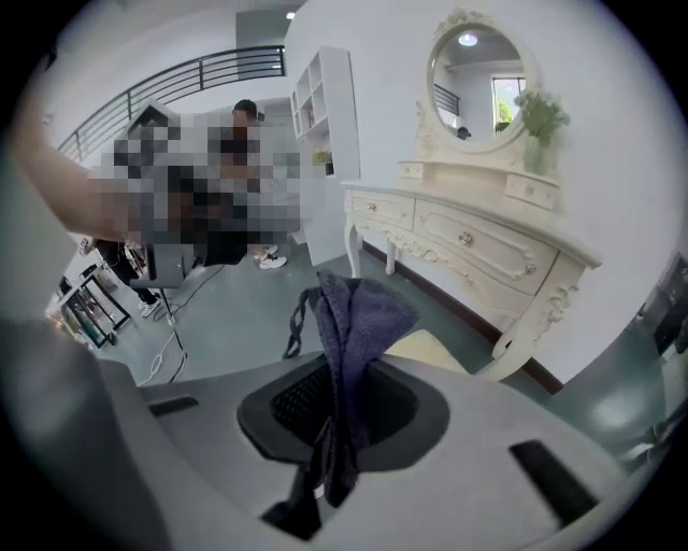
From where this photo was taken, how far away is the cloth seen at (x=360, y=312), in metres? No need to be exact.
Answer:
0.10
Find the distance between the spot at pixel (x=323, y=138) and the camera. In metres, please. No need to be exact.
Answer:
1.48
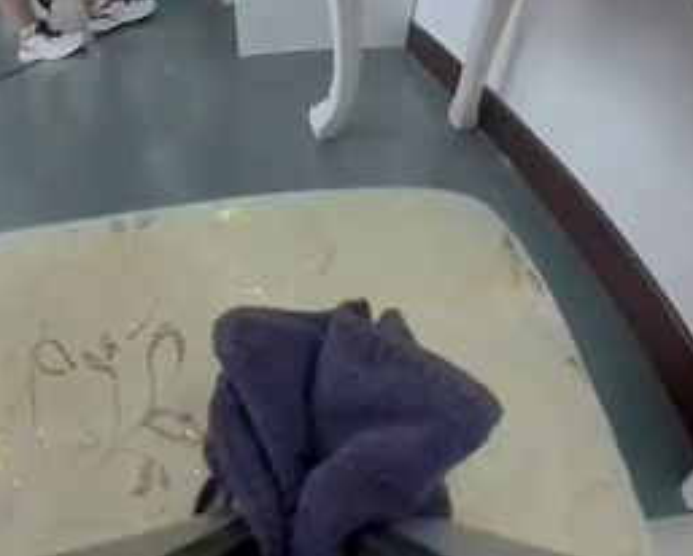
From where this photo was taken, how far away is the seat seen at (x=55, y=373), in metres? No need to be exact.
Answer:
0.12
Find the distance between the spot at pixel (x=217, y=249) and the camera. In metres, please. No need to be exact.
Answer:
0.16
